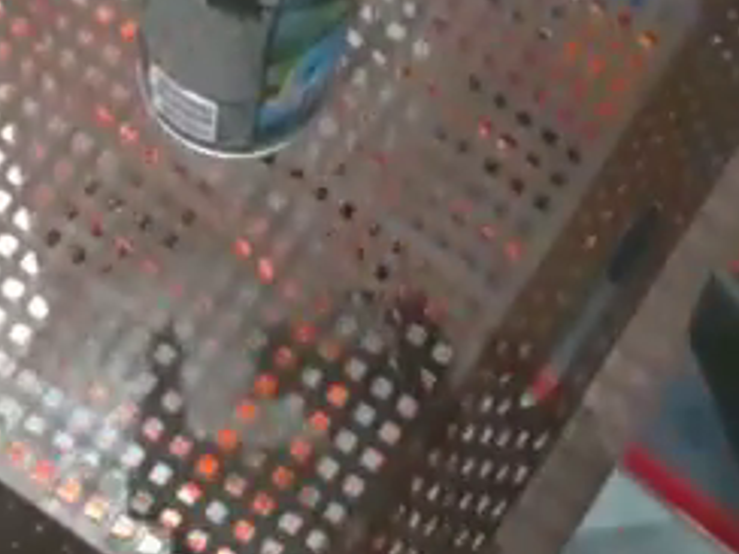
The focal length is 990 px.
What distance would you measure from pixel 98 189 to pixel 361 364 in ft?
0.344

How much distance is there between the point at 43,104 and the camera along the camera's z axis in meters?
0.326

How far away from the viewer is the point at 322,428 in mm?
322

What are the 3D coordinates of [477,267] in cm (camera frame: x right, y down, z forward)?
(3.5, -0.2, 34.3)

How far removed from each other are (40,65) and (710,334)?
0.870ft

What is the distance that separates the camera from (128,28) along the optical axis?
33.7 cm

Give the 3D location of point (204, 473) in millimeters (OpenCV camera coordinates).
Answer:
(-53, 64, 313)

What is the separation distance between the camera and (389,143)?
0.348 metres

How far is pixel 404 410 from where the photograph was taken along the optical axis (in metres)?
0.327

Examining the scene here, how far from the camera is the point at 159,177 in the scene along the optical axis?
12.96 inches

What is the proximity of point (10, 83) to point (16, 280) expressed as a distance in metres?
0.067

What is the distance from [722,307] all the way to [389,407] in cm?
21.0

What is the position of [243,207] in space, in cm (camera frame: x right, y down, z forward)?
(-4.3, -2.3, 33.3)

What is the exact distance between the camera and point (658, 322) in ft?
0.899

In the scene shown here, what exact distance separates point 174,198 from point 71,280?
44mm

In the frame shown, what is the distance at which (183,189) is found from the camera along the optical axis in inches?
12.99

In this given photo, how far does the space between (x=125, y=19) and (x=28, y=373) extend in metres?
0.125

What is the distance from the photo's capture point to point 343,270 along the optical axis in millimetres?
335
